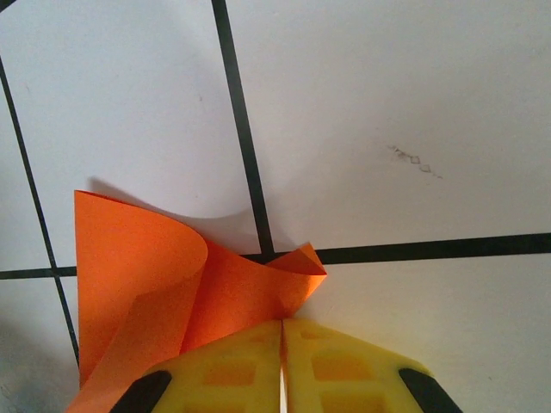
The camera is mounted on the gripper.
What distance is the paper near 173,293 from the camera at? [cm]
10.2 centimeters
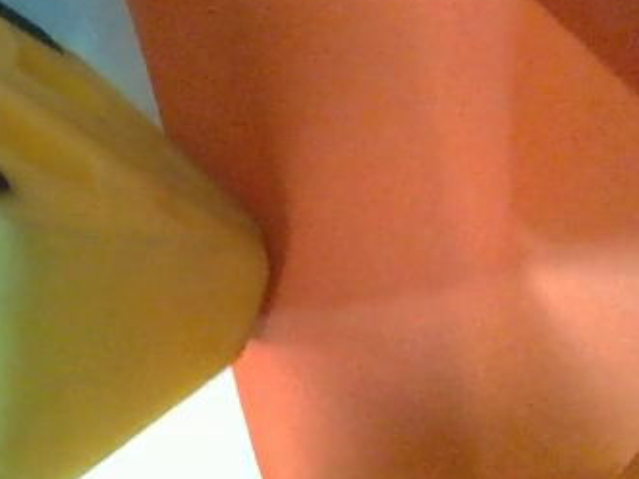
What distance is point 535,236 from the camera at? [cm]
6.8 centimeters
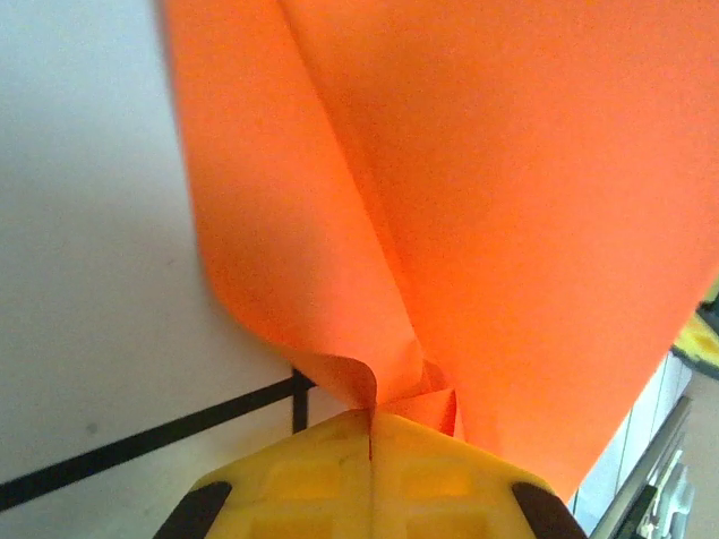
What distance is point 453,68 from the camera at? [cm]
7.9 centimeters
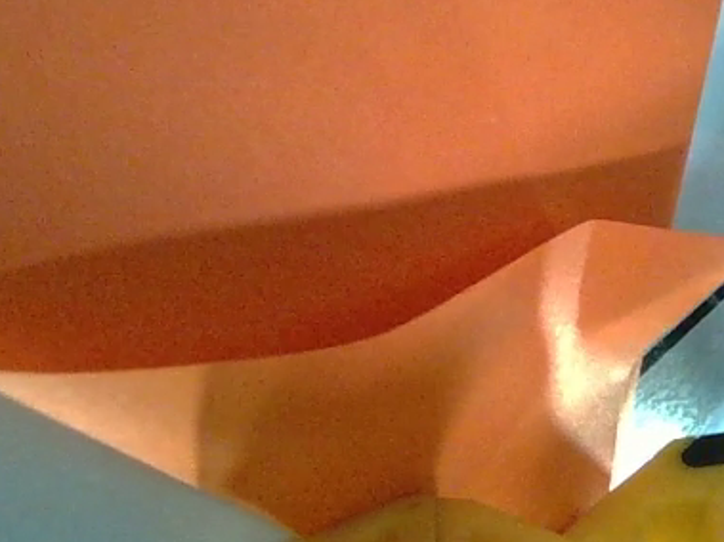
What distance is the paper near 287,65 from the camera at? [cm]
6.1 centimeters
